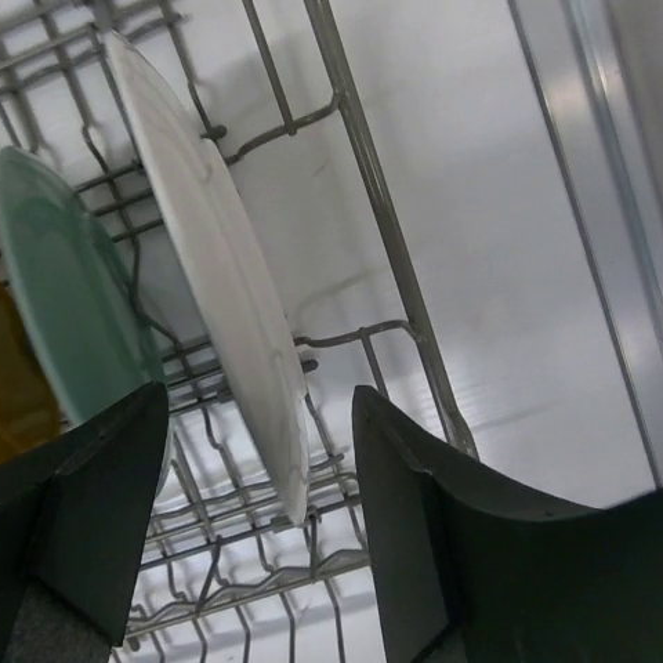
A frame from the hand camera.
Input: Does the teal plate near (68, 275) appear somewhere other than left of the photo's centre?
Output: No
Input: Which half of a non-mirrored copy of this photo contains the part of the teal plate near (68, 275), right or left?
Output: Left
